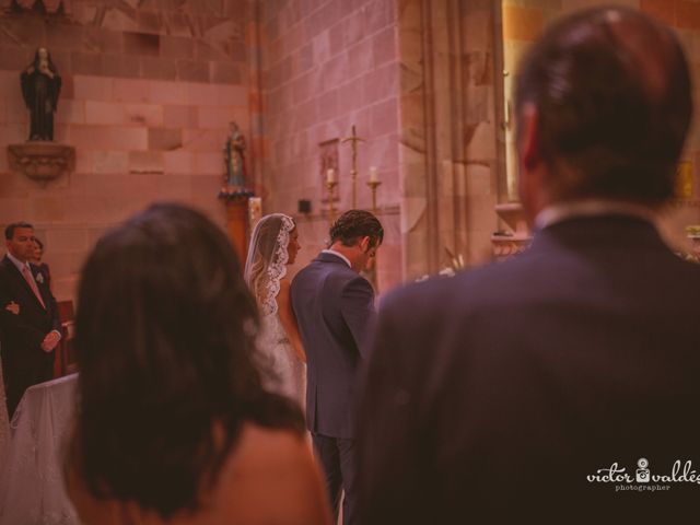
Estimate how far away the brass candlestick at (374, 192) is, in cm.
765.0
